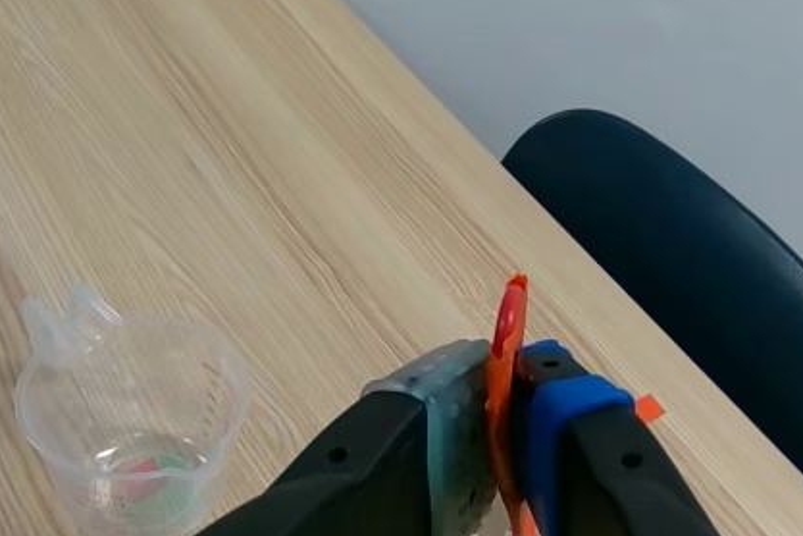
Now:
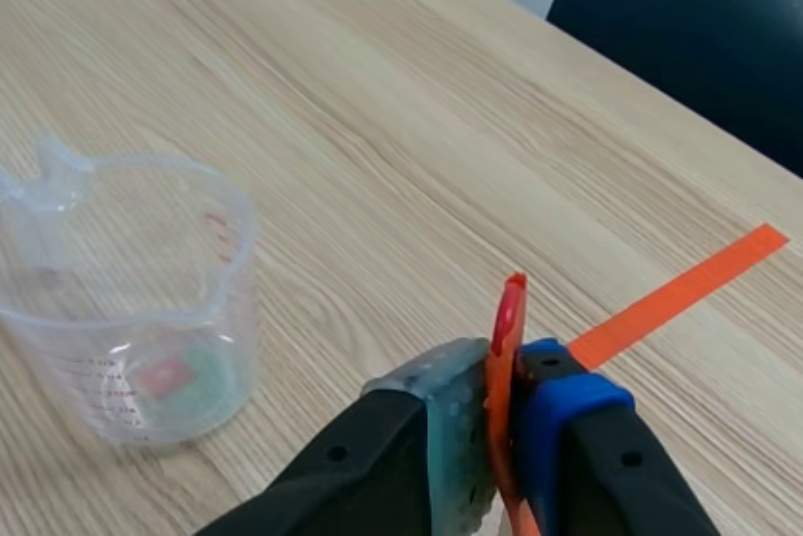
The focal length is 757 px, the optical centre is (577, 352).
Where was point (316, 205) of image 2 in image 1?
[282, 329]
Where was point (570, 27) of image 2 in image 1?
[520, 175]
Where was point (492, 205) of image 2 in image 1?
[429, 348]
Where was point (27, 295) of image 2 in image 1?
[52, 422]
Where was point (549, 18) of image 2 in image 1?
[504, 162]
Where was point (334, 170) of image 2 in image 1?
[300, 296]
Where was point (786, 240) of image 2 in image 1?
[663, 411]
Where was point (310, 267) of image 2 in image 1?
[271, 389]
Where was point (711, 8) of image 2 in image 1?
[640, 190]
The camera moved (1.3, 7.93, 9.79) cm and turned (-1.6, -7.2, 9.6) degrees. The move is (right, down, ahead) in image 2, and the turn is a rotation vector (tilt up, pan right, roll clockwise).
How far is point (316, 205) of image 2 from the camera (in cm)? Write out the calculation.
Same point in image 1: (282, 329)
Lens distortion: small
Corrected for the turn = (282, 329) rotated by (1.6, 7.2, -9.6) degrees = (385, 349)
Parallax in y = 349 - 205 = 144 px
Pixels from centre = 349 - 352 = -3 px
Depth = (focal length · move down - pixels from centre · move ahead) / parallax = (757 · 7.93 - (-3) · 9.79) / 144 = (6003.01 - (-29.37)) / 144 = 6032.38 / 144 = 41.9 cm
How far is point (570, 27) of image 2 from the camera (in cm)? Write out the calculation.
Same point in image 1: (520, 175)
Lens distortion: small
Corrected for the turn = (520, 175) rotated by (1.6, 7.2, -9.6) degrees = (584, 157)
Parallax in y = 157 - 27 = 130 px
Pixels from centre = 157 - 352 = -195 px
Depth = (focal length · move down - pixels from centre · move ahead) / parallax = (757 · 7.93 - (-195) · 9.79) / 130 = (6003.01 - (-1909.05)) / 130 = 7912.06 / 130 = 60.9 cm
